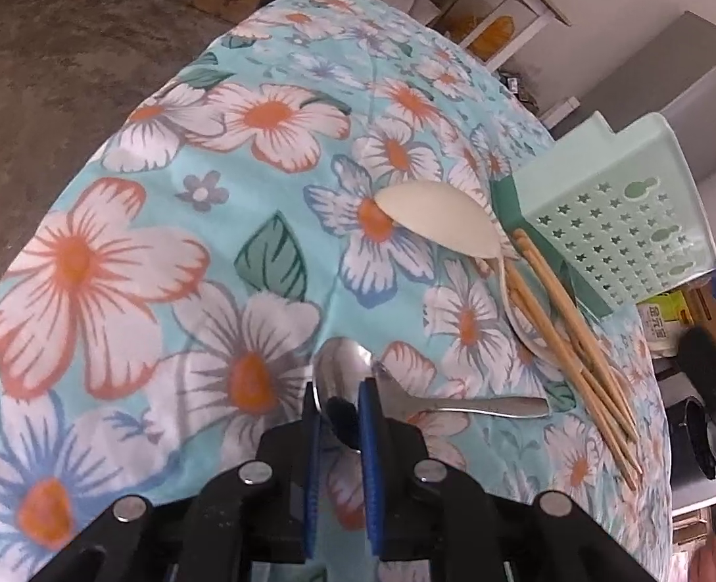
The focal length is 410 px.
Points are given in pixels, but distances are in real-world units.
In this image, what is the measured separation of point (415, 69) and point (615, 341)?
318 mm

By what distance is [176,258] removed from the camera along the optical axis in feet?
0.353

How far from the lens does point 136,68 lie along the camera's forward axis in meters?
0.773

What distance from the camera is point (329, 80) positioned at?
0.693 ft

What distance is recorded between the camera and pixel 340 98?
0.193 metres

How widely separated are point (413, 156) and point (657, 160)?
0.500ft

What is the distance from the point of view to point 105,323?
8.9 centimetres

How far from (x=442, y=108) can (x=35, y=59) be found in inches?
37.45

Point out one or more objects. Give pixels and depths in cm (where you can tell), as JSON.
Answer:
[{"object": "white ladle", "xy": [438, 218], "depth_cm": 17.1}, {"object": "floral tablecloth", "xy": [103, 264], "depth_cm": 9.6}, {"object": "grey cabinet", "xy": [689, 93]}, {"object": "metal spoon", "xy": [344, 375], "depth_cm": 12.0}, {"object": "mint green basket", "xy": [616, 211], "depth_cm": 22.6}]

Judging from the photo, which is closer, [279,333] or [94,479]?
[94,479]

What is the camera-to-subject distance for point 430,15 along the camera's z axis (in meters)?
1.346

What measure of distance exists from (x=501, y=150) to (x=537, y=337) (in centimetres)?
18.1

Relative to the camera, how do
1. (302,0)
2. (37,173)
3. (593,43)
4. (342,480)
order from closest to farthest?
(342,480) < (302,0) < (37,173) < (593,43)

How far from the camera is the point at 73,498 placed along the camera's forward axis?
6.5 centimetres

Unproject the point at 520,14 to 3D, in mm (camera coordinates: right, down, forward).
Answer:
(909, -1503, 1694)

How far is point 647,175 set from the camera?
0.195m

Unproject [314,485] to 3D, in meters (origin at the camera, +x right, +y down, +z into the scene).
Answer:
(-0.008, 0.039, 0.074)

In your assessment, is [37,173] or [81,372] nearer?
[81,372]
